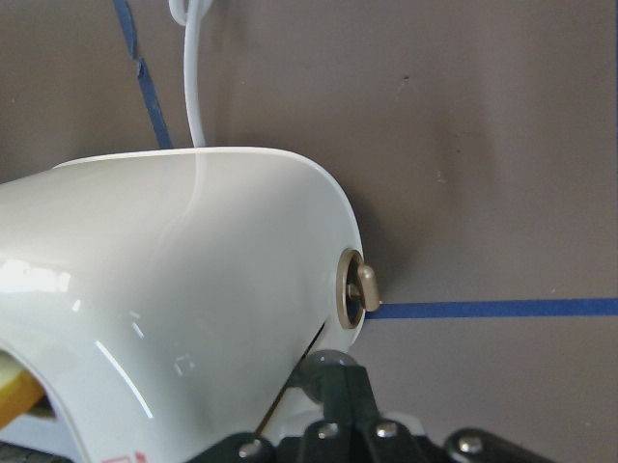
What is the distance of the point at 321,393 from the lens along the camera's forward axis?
0.155 m

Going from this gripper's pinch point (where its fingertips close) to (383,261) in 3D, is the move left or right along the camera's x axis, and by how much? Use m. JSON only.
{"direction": "right", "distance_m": 0.030}

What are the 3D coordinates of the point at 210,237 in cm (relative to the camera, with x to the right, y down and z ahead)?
(-3.4, 0.2, 15.2)

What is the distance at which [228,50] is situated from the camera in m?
0.244

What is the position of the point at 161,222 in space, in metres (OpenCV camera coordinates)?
(-0.051, -0.003, 0.152)

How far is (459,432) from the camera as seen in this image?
0.111 m

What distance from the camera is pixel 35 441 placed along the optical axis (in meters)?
0.152

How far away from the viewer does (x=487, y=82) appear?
0.206 metres

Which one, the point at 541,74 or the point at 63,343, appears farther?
the point at 541,74

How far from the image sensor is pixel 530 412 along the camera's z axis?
258mm

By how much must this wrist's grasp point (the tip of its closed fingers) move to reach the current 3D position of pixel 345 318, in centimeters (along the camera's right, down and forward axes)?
(0.4, -1.8, 4.1)

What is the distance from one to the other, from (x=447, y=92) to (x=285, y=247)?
111 mm

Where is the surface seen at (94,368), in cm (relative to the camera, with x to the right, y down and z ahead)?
(-5.8, 3.7, 12.0)

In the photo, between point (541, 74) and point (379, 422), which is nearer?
point (379, 422)

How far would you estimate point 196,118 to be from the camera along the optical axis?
0.848 feet

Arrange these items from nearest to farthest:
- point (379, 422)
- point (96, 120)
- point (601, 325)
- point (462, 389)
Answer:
point (379, 422), point (601, 325), point (462, 389), point (96, 120)

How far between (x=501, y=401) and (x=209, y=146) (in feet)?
0.752

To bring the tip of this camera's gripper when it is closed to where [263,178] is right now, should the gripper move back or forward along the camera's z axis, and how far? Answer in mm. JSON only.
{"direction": "forward", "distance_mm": 35}

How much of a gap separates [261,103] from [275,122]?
1.3cm

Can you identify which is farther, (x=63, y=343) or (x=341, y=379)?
(x=341, y=379)

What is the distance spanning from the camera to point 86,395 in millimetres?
123

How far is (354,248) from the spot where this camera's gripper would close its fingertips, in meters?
0.082

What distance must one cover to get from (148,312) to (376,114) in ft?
0.506

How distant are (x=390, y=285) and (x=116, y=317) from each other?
171 mm

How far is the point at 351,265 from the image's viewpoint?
21.4cm

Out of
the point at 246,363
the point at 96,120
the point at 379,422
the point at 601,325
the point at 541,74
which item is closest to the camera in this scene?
the point at 379,422
